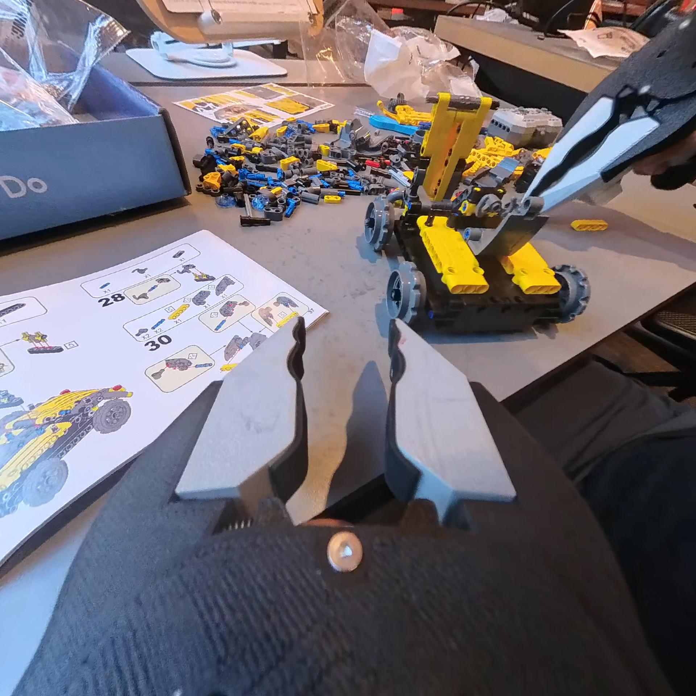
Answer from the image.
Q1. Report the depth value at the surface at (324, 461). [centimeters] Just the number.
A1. 13.7

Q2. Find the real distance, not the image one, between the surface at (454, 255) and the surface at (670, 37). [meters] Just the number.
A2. 0.253

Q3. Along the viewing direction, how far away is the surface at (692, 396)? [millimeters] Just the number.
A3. 918

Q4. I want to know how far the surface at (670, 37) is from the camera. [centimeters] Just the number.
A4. 22.0

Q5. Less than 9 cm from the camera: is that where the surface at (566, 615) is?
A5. yes

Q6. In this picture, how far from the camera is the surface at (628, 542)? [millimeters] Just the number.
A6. 164

